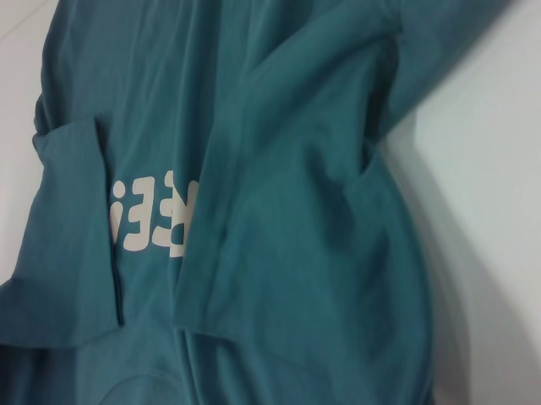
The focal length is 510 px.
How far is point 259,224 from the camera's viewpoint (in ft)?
0.904

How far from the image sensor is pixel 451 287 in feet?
0.694

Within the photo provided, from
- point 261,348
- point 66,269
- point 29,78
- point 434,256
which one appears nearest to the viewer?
point 434,256

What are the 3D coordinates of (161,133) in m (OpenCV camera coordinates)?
(-0.083, -0.052, 0.373)

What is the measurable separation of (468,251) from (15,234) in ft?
1.604

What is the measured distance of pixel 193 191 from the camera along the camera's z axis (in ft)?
1.068

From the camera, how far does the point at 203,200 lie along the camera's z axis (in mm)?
296

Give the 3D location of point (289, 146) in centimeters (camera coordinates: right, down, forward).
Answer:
(0.8, -3.1, 27.0)

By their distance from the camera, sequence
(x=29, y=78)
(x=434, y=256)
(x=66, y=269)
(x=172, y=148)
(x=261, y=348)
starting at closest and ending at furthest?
(x=434, y=256), (x=261, y=348), (x=172, y=148), (x=66, y=269), (x=29, y=78)

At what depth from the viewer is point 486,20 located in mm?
216

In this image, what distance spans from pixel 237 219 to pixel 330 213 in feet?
0.216

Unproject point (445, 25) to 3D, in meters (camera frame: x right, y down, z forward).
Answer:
(0.073, -0.077, 0.222)

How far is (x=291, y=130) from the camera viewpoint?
0.883ft

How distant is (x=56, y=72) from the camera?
19.80 inches

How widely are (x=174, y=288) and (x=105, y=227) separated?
124 mm

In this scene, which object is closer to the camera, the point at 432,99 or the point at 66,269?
the point at 432,99

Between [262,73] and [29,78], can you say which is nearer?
[262,73]

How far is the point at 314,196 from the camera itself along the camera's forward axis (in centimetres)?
25.1

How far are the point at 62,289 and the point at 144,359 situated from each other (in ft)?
0.397

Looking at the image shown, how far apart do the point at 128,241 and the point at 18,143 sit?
0.290 metres

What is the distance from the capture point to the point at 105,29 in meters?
0.466

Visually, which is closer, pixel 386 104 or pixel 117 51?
pixel 386 104

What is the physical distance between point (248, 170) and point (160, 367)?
14.5 centimetres
